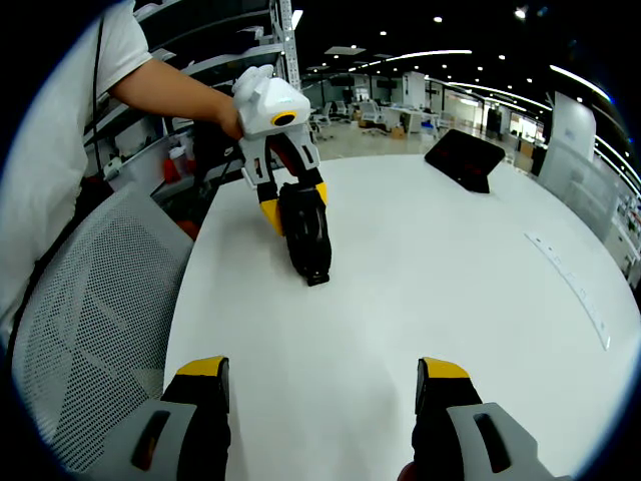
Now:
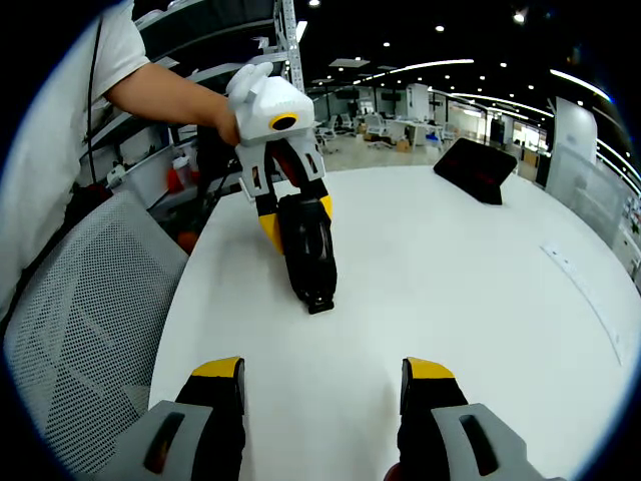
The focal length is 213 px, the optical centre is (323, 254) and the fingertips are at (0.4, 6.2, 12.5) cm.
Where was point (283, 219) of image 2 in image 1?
[283, 206]
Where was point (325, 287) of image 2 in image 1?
[321, 262]
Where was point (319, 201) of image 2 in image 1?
[315, 189]
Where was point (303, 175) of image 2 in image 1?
[301, 165]
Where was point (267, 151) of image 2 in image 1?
[267, 144]
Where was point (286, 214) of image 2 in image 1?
[289, 201]
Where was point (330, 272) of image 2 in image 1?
[326, 250]
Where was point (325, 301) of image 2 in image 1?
[321, 274]
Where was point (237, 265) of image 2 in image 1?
[239, 247]
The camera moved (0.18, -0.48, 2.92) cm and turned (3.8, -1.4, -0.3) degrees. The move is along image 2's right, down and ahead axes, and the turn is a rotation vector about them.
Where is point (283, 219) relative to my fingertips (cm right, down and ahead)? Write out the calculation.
Match in image 1: (283, 206)
Lens distortion: small
Without the rotation = (283, 206) rotated by (-3.8, 1.4, 0.3) degrees = (289, 221)
Parallax in x = 289 − 283 = 6 px, too small to triangulate
Estimated depth ≈ 20.0 cm
Right of the camera = (x − centre x) × depth / focal length = (283 − 323) × 20.0 / 213 = -3.8 cm
Down from the camera = (y − centre y) × depth / focal length = (219 − 254) × 20.0 / 213 = -3.3 cm
From the fingertips = (right, down, depth) − fingertips = (-3.8, -3.3, 20.0) − (0.4, 6.2, 12.5) = (-4.2, -9.5, 7.5) cm
Between the fingers? no
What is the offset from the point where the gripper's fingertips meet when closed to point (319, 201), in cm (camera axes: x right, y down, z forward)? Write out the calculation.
Match in image 1: (315, 189)
Lens distortion: small
Without the rotation = (315, 189) rotated by (-3.8, 1.4, 0.3) degrees = (321, 204)
Parallax in y = 204 − 201 = 3 px, too small to triangulate
Estimated depth ≈ 20.3 cm
Right of the camera = (x − centre x) × depth / focal length = (319 − 323) × 20.3 / 213 = -0.4 cm
Down from the camera = (y − centre y) × depth / focal length = (201 − 254) × 20.3 / 213 = -5.1 cm
From the fingertips = (right, down, depth) − fingertips = (-0.4, -5.1, 20.3) − (0.4, 6.2, 12.5) = (-0.8, -11.3, 7.8) cm
Between the fingers? no
